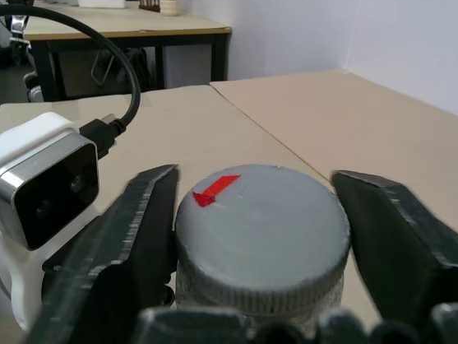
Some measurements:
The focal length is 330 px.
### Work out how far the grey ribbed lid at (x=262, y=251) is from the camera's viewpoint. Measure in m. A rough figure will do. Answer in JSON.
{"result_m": 0.07}

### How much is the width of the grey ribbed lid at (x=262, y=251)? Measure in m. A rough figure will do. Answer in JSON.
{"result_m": 0.04}

